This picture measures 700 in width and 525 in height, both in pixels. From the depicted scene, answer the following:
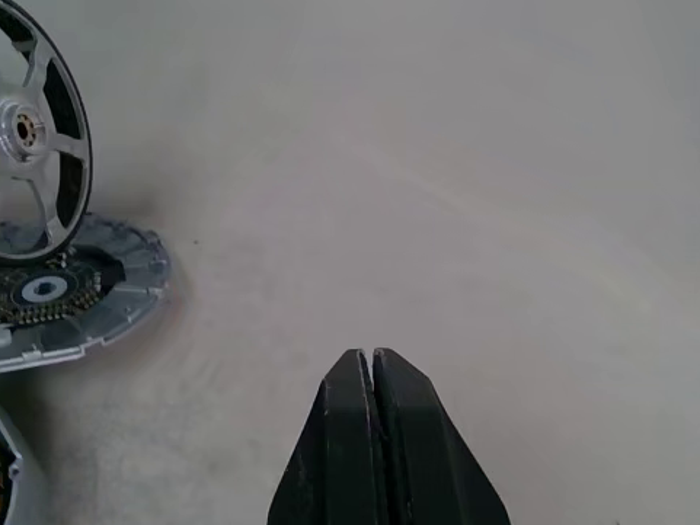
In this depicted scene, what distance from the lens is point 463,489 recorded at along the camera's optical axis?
6.8 cm

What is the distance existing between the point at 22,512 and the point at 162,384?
59mm

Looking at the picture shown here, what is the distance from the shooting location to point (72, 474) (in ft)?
0.543

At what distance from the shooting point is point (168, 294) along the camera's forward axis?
0.214 metres

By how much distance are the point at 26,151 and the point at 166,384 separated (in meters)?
0.094

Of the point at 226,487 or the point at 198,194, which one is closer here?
the point at 226,487

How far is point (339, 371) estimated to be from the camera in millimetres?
89

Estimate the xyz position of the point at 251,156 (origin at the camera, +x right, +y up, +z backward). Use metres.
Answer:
(-0.046, 0.049, -0.266)

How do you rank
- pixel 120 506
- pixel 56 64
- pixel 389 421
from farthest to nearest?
pixel 56 64
pixel 120 506
pixel 389 421

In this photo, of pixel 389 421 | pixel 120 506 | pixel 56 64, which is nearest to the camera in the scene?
pixel 389 421

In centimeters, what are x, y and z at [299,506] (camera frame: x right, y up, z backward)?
(-0.6, -2.9, -6.6)

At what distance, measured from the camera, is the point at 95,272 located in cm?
20.2

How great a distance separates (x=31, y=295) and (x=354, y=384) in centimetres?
15.3

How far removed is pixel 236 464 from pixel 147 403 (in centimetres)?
3.7

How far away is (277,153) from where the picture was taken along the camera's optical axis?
10.63 inches

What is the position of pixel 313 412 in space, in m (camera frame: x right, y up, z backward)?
(-0.005, -0.021, -0.080)

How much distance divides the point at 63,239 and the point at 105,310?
0.038 meters

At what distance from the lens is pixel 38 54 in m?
0.192

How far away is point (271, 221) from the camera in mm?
240

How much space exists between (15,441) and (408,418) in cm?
12.3

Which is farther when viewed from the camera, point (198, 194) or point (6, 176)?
point (198, 194)

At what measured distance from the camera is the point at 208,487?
0.544ft

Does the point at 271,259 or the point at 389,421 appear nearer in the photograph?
the point at 389,421
